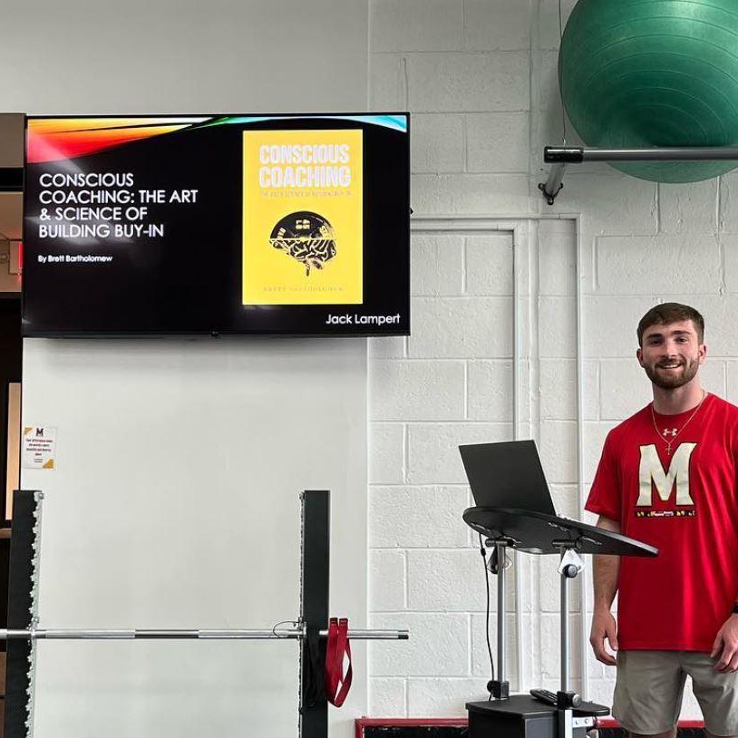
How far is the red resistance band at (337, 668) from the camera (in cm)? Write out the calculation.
Edge pixels: (339, 617), (339, 708)
Actual size ≈ 22.2 cm
Apparent size = 708 − 617 = 91 px
Focal length ≈ 1070 px
Depth = focal length × actual size / apparent size = 1070 × 22.2 / 91 = 261.0 cm
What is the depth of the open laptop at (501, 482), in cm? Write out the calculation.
Edge pixels: (459, 446), (555, 514)
Actual size ≈ 27.3 cm
Apparent size = √((555 − 459)² + (514 − 446)²) = 118 px
Depth = focal length × actual size / apparent size = 1070 × 27.3 / 118 = 247.6 cm
